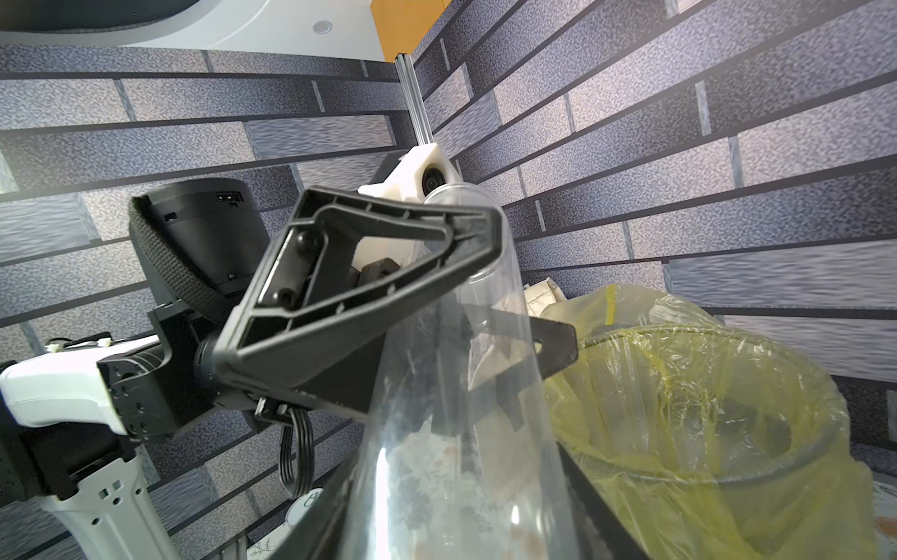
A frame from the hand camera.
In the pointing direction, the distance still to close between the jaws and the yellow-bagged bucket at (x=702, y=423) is 18 cm.
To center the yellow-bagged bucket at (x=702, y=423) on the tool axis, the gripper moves 27 cm to the right and 20 cm down.
